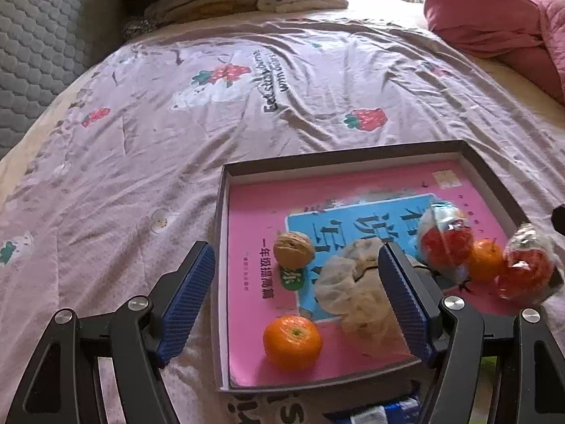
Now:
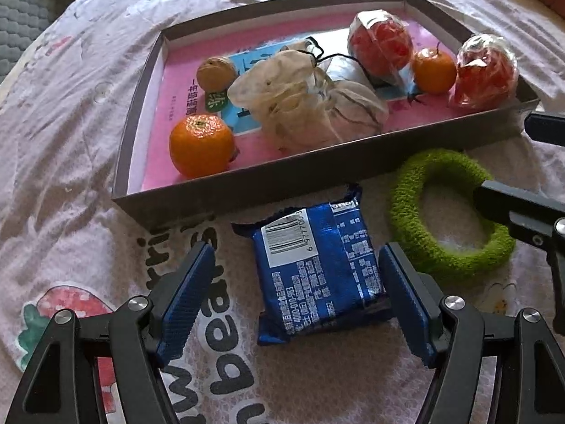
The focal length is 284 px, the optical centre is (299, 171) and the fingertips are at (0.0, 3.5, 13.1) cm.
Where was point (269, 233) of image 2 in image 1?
[357, 423]
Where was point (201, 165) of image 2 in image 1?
[296, 367]
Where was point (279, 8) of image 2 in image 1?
[345, 158]
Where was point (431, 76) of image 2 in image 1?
[483, 271]
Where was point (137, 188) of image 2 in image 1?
[228, 370]
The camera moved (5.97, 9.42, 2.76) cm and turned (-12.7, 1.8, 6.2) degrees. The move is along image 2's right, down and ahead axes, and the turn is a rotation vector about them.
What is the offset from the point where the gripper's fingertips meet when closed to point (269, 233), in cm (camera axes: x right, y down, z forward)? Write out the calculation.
Match in image 1: (357, 423)
Lens distortion: too large to triangulate
Estimated depth ~ 12.3 cm
Right of the camera = (x - centre x) * depth / focal length = (269 - 299) * 12.3 / 284 = -1.3 cm
Down from the camera = (y - centre y) * depth / focal length = (233 - 171) * 12.3 / 284 = 2.7 cm
From the fingertips = (right, down, depth) - fingertips = (-1.3, 2.7, 12.3) - (0.0, 3.5, 13.1) = (-1.3, -0.8, -0.8) cm
Is that point where the fingertips would close? yes
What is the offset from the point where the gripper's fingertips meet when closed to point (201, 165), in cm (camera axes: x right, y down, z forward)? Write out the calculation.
Match in image 1: (296, 367)
Lens distortion: too large to triangulate
Estimated depth ~ 15.3 cm
Right of the camera ~ -5.5 cm
Down from the camera ~ -0.4 cm
From the fingertips = (right, down, depth) - fingertips = (-5.5, -0.4, 15.3) - (0.0, 3.5, 13.1) = (-5.5, -3.9, 2.2) cm
Is that point where the fingertips would close? no
